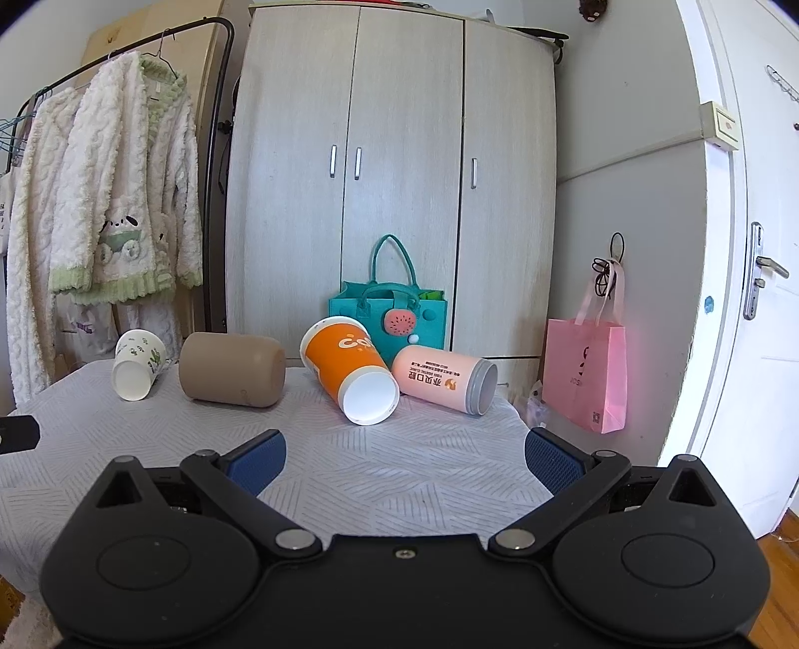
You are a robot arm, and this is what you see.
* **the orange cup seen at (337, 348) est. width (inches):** 3
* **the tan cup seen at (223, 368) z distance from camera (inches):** 14
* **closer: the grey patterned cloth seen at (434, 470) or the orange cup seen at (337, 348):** grey patterned cloth
